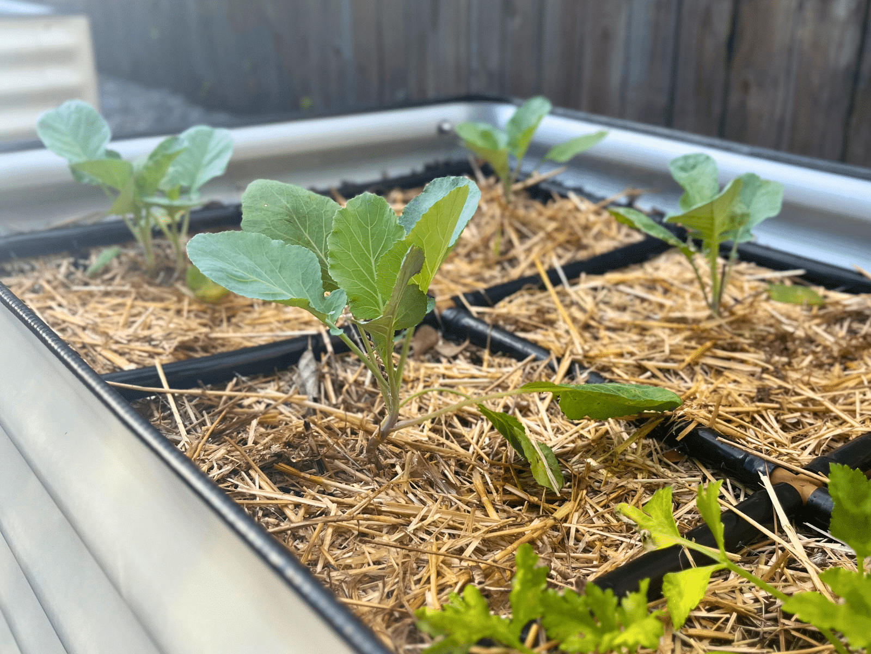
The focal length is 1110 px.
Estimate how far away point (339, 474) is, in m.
0.641
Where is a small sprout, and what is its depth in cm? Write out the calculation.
Location: (139, 179)
Edge pixels: (37, 121), (200, 201)
Span in the image = √((200 - 37)² + (201 - 121)²) = 182 px
Physical span ≈ 14.4 cm
Depth = focal length × physical span / span in the image = 1110 × 14.4 / 182 = 87.8 cm
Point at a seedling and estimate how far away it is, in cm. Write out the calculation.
Location: (379, 289)
Edge pixels: (243, 209), (675, 407)
Span in the image = √((675 - 243)² + (407 - 209)²) = 475 px
Physical span ≈ 26.3 cm
Depth = focal length × physical span / span in the image = 1110 × 26.3 / 475 = 61.5 cm
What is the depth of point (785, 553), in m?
0.575
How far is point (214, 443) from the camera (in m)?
0.664
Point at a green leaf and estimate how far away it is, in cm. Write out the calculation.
Location: (606, 399)
Edge pixels: (521, 388), (681, 402)
Span in the image = √((681 - 521)² + (402 - 388)²) = 161 px
Physical span ≈ 8.9 cm
Depth = focal length × physical span / span in the image = 1110 × 8.9 / 161 = 61.4 cm
